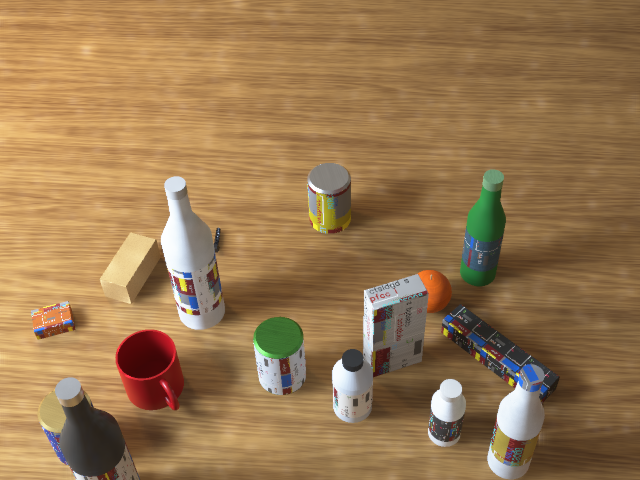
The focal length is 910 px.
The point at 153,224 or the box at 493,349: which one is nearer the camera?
the box at 493,349
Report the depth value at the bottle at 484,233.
1.42 m
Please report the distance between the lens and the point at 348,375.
1.29 m
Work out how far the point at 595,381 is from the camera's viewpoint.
1.40 m
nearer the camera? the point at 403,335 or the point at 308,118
the point at 403,335
